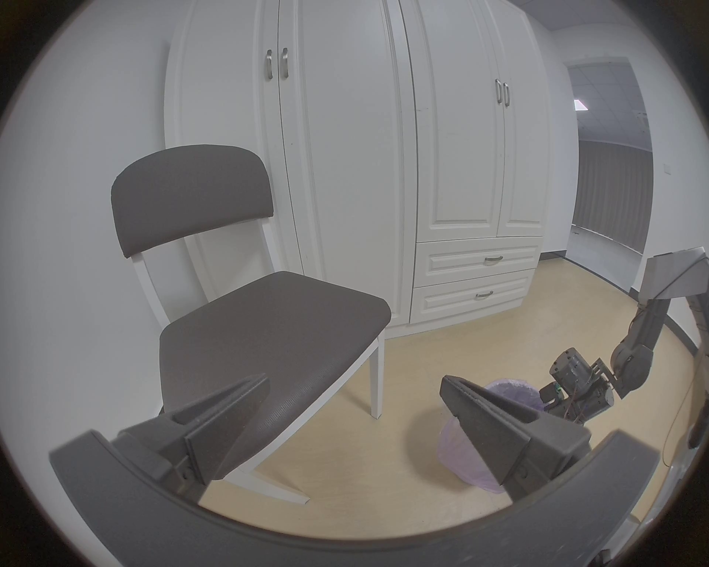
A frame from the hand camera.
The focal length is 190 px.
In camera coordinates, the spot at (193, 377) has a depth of 7.9 inches.
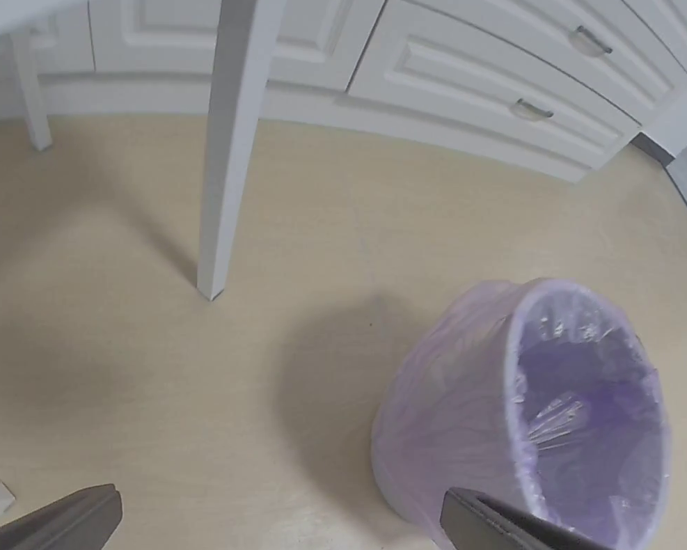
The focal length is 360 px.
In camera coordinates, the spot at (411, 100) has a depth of 25.2 inches.
